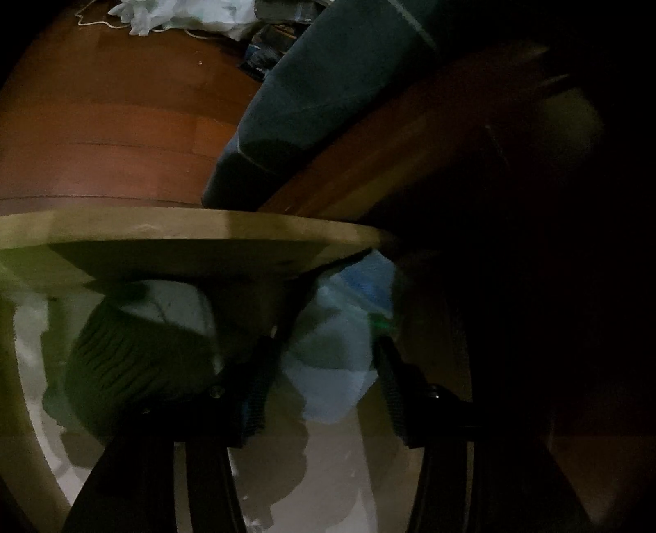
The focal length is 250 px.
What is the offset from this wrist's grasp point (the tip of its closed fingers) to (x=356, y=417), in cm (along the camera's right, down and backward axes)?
(2.1, 7.1, -4.4)

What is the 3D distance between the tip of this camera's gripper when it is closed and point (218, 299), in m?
0.07

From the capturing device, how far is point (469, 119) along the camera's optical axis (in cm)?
6.5

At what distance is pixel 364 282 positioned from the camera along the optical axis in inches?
4.98

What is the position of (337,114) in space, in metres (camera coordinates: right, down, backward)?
(0.005, -0.083, -0.108)

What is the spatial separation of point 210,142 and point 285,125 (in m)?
0.45

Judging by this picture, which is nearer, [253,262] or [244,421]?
[244,421]

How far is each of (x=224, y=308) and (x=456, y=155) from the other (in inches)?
5.40

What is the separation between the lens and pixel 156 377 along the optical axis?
7.5 cm

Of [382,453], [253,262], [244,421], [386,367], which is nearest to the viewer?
[244,421]

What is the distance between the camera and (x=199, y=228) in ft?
0.26

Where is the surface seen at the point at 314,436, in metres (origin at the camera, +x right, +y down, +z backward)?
(-0.008, 0.108, -0.149)

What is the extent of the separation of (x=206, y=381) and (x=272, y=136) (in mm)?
139

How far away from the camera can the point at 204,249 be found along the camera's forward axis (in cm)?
9.0

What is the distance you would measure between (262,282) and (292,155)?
8.2 centimetres

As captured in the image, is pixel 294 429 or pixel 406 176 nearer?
pixel 406 176

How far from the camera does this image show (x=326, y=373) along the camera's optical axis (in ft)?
0.36

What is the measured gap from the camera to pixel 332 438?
0.514 feet

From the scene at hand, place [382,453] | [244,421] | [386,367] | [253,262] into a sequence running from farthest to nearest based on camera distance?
[382,453] → [253,262] → [386,367] → [244,421]

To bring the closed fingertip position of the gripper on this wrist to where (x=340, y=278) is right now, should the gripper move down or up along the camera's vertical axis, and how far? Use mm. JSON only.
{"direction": "up", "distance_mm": 37}

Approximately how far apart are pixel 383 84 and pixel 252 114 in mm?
86

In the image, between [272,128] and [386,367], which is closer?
[386,367]

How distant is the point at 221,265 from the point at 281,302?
0.172 feet

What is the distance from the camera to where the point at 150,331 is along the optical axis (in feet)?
0.26

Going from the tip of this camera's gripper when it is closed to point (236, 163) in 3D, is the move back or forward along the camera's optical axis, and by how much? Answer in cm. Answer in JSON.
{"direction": "forward", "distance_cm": 4.2}

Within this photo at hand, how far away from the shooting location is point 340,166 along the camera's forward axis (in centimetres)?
11.3

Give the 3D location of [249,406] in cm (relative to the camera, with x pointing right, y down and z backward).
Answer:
(-2.7, 4.5, -7.8)
